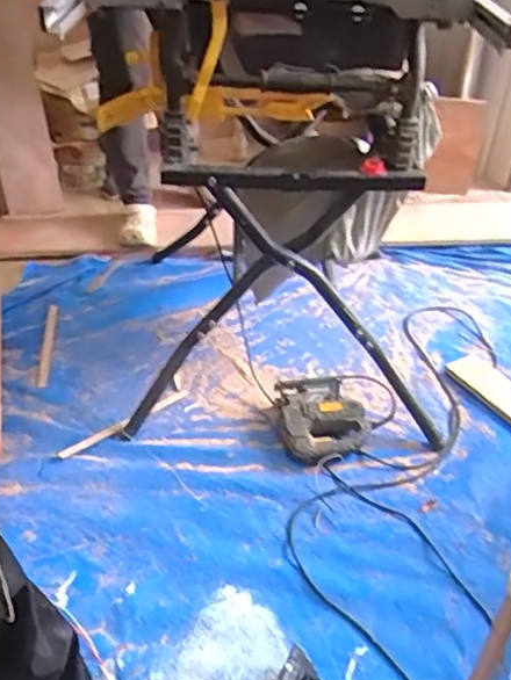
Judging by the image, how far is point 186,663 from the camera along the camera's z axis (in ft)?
3.42

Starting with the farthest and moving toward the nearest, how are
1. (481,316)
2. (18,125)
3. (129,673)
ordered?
(18,125) → (481,316) → (129,673)

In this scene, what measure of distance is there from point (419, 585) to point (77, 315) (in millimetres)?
1151

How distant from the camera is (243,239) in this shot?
1515 millimetres

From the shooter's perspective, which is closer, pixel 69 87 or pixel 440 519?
pixel 440 519

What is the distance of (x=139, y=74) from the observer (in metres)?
1.95

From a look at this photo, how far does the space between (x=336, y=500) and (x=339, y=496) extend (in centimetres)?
1.3

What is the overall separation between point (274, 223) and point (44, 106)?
134.1 cm

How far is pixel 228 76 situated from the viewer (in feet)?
4.34

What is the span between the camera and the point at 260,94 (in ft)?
3.83

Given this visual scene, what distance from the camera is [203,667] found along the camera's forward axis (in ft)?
3.40

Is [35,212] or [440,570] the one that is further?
[35,212]

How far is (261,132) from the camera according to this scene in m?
1.75

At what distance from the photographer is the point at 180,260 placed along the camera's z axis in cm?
210.0

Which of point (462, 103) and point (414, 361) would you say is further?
point (462, 103)

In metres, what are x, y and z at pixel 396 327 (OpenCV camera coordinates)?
(0.394, -0.033, 1.826)

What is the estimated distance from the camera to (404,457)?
141.5cm

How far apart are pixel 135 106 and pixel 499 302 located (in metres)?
1.31

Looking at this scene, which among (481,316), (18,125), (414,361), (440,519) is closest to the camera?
(440,519)

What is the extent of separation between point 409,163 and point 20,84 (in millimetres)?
1601

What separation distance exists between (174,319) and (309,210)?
615 millimetres

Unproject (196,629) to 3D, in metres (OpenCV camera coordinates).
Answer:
(-0.098, 0.488, 1.089)

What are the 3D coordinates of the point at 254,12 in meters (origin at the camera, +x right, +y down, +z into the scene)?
(0.000, -0.631, 1.308)
